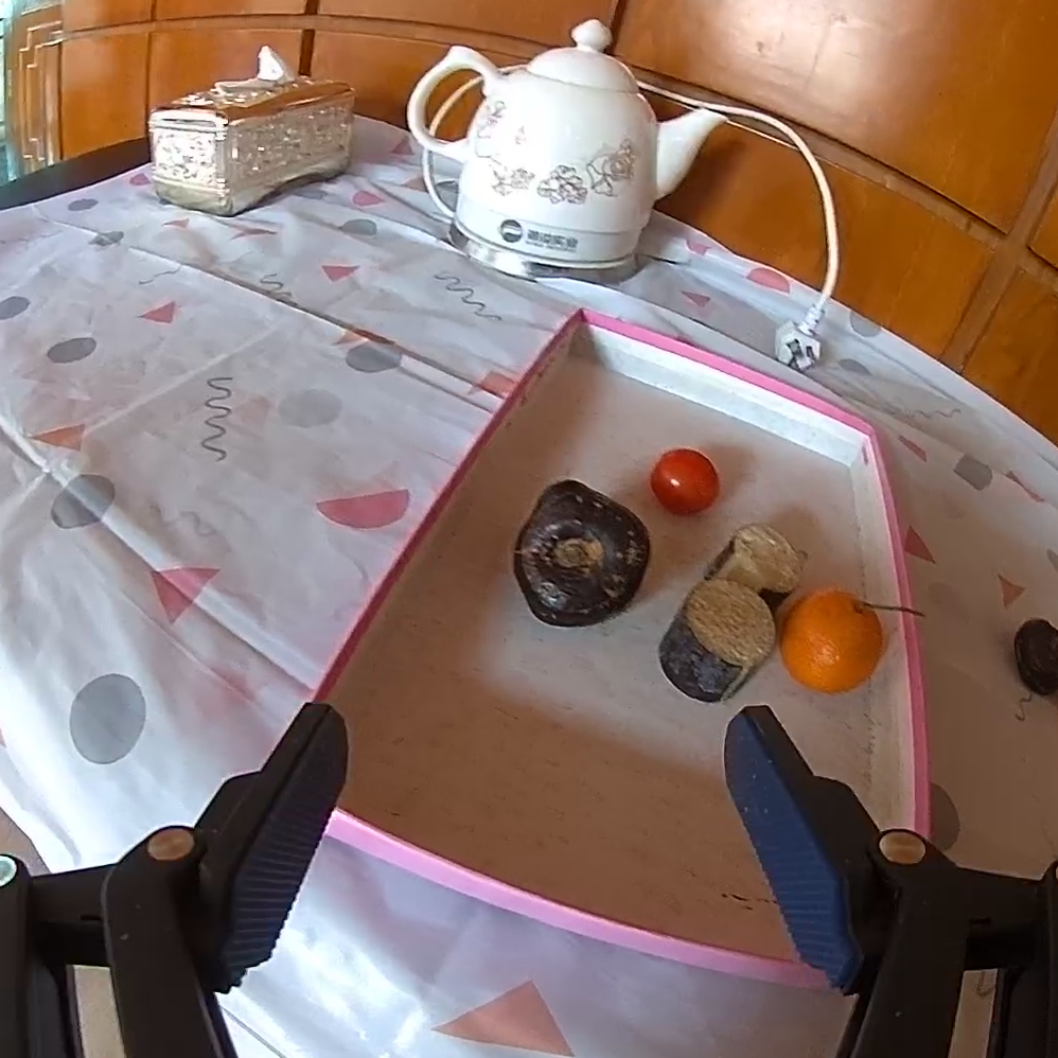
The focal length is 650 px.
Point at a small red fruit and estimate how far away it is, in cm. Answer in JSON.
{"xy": [686, 482], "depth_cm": 27.0}
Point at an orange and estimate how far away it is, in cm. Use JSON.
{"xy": [832, 640], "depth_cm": 21.2}
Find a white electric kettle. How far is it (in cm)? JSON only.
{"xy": [557, 155], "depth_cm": 38.0}
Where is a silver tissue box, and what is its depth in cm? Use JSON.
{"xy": [252, 140], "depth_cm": 42.7}
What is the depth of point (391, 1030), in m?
0.131
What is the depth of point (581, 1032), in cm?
13.7
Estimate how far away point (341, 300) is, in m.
0.370
